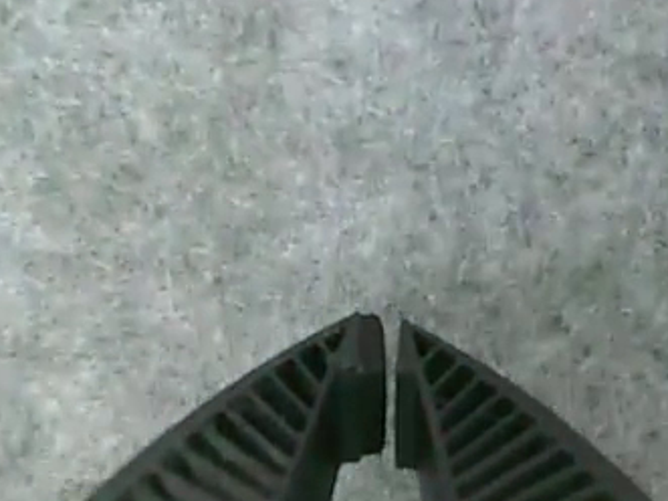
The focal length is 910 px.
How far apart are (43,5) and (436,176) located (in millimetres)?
66

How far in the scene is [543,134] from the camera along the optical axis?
137 mm

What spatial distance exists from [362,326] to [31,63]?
66mm

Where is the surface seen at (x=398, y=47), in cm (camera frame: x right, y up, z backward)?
(1.0, 3.1, -13.9)

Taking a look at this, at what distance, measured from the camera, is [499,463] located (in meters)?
0.10

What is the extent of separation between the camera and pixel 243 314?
0.459 feet

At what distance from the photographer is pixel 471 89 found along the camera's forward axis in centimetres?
13.8

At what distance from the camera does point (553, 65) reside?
137 millimetres

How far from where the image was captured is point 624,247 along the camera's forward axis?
0.14m

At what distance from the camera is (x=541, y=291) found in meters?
0.14

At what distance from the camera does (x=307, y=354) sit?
12.0cm

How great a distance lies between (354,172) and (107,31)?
0.04 m

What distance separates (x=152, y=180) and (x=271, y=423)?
1.94 inches

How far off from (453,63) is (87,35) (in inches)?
2.21

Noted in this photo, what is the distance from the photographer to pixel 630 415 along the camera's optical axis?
0.444 ft

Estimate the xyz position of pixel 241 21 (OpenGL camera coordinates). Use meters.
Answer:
(-0.014, 0.035, -0.141)

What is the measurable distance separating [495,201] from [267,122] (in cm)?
3.7

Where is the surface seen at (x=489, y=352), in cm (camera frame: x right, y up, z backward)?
(2.3, -1.5, -13.7)
